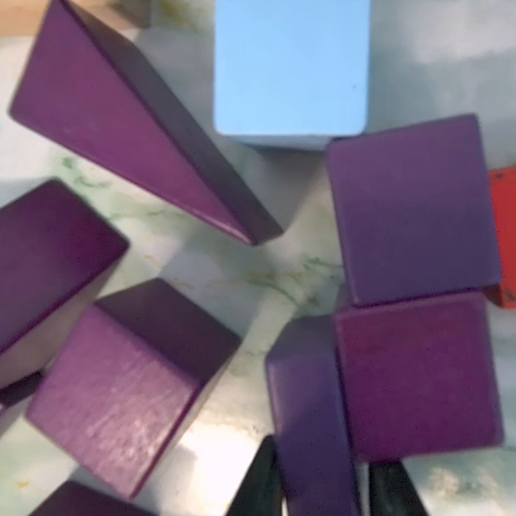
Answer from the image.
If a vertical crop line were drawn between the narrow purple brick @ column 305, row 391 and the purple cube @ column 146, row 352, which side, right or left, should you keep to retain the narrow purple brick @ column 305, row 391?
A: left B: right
B
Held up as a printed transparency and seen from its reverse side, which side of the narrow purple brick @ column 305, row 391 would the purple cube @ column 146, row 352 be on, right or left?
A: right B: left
A
